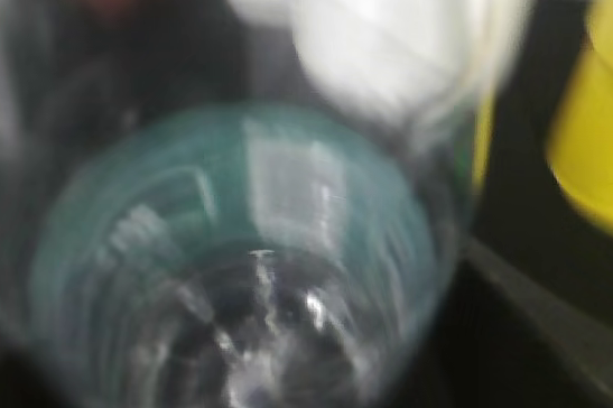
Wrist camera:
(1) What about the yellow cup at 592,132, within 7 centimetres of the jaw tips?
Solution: No
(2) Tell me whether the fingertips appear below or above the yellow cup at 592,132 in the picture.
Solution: Below
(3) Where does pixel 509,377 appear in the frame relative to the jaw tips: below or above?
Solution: Below
